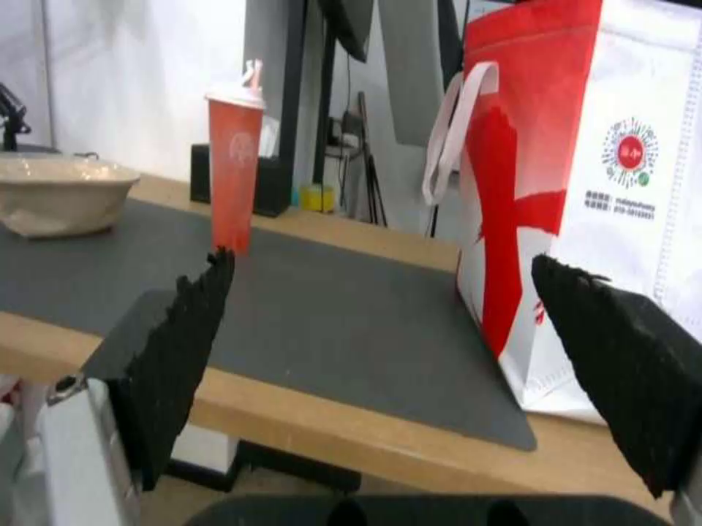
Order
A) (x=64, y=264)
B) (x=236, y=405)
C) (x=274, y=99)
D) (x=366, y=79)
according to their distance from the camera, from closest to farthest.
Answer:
(x=236, y=405), (x=64, y=264), (x=274, y=99), (x=366, y=79)

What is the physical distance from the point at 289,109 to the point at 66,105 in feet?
1.987

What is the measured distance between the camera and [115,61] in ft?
3.013

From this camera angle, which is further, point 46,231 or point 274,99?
point 274,99

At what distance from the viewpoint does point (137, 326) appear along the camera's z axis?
0.282 feet

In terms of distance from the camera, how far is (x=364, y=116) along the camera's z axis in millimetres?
2745

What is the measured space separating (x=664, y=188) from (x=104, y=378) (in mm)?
358

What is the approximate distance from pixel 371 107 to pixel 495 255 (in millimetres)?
2606

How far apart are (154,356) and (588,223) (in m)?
0.310

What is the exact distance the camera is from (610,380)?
8.9 cm

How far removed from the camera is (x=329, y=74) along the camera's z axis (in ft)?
4.815

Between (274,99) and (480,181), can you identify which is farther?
(274,99)

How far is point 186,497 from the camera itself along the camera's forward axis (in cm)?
120.7

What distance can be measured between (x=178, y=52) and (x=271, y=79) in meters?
0.251

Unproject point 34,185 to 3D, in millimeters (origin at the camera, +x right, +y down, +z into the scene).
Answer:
(-392, -71, 434)

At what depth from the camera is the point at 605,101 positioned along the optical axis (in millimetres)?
267

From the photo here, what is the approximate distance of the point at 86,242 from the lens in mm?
523

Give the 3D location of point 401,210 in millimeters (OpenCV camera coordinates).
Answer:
(410, -321, 2914)

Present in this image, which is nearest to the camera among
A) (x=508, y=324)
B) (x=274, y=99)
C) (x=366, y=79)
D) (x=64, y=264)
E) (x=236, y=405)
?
(x=236, y=405)

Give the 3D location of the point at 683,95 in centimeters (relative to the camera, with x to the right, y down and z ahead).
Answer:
(24.7, -9.3, 25.9)

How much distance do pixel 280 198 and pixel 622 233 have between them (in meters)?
0.663

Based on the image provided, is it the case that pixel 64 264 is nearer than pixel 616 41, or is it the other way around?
pixel 616 41

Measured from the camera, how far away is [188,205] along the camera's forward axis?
0.769 m
